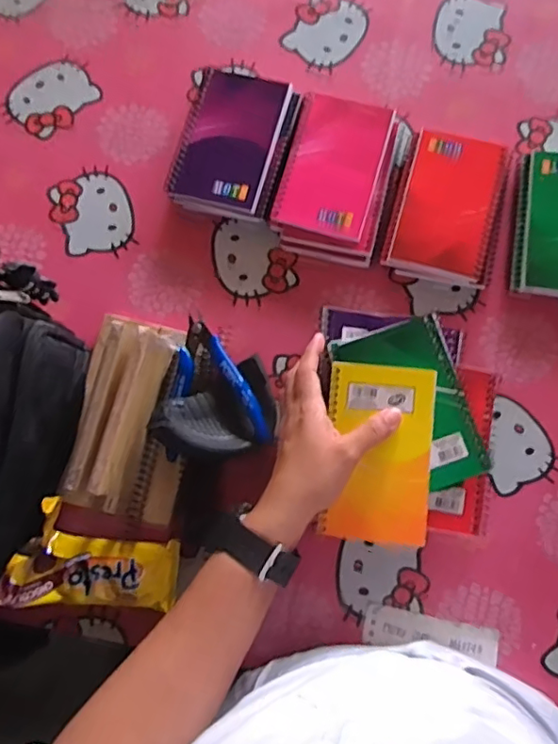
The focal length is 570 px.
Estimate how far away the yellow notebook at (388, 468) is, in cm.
43.6
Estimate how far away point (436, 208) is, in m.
0.50
